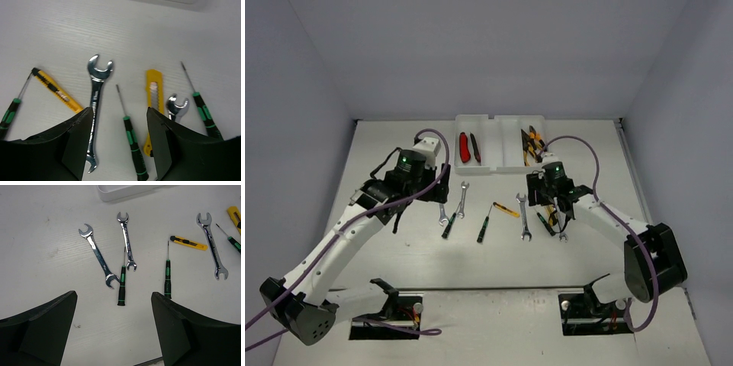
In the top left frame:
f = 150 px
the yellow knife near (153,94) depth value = 8 in
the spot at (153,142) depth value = 5 in
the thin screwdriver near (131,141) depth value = 8 in
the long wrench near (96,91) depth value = 9 in
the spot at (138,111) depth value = 9 in
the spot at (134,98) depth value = 9 in
